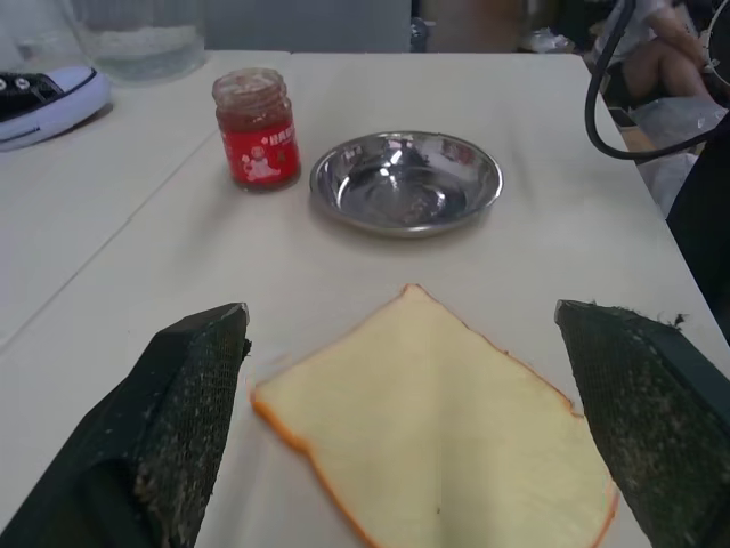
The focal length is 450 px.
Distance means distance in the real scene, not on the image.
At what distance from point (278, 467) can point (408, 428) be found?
5.8 centimetres

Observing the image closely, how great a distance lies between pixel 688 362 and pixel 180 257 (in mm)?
296

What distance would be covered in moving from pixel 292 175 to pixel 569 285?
22.1 centimetres

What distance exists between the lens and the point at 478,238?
1.002 feet

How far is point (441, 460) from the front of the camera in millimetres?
180

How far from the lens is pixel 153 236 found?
324mm

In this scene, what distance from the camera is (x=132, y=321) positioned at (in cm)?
26.2

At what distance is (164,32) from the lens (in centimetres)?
58.0

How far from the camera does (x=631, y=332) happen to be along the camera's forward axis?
0.07 m

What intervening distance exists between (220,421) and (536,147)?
0.39 m

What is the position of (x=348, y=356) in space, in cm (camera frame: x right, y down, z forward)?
(-0.8, 3.8, 22.0)

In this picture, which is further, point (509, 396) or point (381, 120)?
point (381, 120)

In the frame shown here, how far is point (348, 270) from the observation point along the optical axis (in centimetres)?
28.7

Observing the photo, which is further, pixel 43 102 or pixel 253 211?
pixel 43 102

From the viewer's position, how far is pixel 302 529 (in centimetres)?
17.5

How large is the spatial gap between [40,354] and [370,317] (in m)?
0.18

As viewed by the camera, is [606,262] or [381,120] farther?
[381,120]

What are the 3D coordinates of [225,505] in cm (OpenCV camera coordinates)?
(-5.7, 9.2, 18.3)

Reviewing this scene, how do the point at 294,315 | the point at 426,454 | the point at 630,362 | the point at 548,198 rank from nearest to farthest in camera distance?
the point at 630,362 → the point at 426,454 → the point at 294,315 → the point at 548,198

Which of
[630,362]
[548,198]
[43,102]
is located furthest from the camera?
[43,102]

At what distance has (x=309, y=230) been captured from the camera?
1.054ft

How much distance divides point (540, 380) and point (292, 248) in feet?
0.58

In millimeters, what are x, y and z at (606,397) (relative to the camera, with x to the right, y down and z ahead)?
(44, 22, 82)
